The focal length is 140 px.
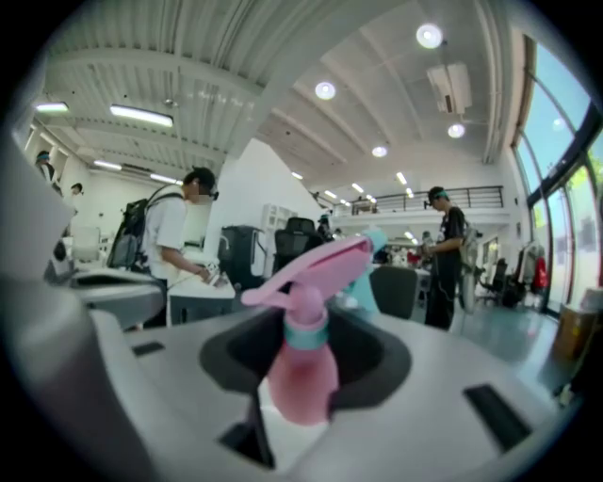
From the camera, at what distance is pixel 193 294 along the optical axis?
2.223 ft

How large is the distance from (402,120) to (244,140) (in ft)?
17.432

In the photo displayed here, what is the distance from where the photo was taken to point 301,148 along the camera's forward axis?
618.3 centimetres

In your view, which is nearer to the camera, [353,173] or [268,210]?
[268,210]

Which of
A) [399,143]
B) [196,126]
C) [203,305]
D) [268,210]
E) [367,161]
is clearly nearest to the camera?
[203,305]

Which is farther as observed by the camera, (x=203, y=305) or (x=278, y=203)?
(x=278, y=203)

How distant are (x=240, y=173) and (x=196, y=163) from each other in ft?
4.674

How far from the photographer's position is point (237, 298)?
5.726 ft

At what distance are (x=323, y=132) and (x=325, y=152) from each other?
116.6 centimetres

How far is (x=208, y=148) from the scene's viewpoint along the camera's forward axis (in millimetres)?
2314

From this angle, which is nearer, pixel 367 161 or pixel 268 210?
pixel 268 210

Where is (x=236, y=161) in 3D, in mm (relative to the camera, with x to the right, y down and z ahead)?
(-1379, -1465, 2432)

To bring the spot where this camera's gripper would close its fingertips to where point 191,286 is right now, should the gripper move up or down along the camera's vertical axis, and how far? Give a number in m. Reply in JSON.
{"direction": "down", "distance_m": 0.273}

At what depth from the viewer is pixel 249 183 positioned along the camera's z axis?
310.6 cm

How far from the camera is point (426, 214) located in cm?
397.2

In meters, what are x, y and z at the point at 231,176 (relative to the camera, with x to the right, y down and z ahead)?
(-1.455, -1.141, 2.413)

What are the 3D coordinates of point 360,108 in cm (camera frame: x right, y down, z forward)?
(185.1, -443.7, 377.1)

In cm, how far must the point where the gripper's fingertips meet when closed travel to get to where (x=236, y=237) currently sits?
223.6

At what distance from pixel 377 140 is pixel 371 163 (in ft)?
3.350

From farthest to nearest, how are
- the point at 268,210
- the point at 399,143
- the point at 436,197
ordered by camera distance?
the point at 399,143 > the point at 268,210 > the point at 436,197

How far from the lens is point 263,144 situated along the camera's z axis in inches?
133.63

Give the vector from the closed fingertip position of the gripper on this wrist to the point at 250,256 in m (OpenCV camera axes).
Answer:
(-0.912, 0.281, 2.072)

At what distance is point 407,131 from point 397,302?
6170mm

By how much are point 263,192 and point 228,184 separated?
3.605 ft

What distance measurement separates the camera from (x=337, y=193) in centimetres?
742.9

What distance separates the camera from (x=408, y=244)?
515.1 cm

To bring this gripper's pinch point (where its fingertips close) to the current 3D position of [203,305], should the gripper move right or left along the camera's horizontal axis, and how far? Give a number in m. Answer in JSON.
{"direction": "left", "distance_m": 0.628}
